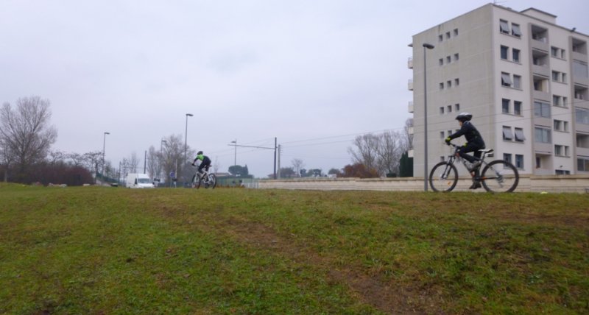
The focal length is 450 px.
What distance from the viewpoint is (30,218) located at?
432 inches

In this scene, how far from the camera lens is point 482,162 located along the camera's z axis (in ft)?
32.4

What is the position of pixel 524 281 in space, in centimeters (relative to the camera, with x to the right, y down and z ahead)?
(262, 141, 512)

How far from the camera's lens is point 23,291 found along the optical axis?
638cm

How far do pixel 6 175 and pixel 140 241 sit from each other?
2429 inches

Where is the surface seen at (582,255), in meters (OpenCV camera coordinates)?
(3.55, 1.21, 5.53)

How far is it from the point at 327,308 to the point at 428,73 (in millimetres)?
51766

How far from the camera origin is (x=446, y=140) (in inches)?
412

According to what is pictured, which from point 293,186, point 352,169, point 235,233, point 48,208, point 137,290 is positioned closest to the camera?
point 137,290

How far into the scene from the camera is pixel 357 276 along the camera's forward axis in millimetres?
5676

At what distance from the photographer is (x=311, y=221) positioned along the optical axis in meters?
7.88

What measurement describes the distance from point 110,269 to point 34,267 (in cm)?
154

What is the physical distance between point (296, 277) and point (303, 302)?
59 centimetres

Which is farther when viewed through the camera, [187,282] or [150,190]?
[150,190]

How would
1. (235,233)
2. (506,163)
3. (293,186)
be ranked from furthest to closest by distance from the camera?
1. (293,186)
2. (506,163)
3. (235,233)

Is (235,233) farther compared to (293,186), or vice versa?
(293,186)

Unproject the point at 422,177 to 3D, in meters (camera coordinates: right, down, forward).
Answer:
(5.89, 0.93, 20.58)

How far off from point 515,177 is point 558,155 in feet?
152

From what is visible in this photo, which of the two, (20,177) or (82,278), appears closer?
(82,278)

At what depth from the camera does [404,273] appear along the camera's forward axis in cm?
557

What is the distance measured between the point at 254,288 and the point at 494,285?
2.81 m

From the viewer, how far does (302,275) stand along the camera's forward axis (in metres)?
5.79

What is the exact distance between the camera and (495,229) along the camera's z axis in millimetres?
6531
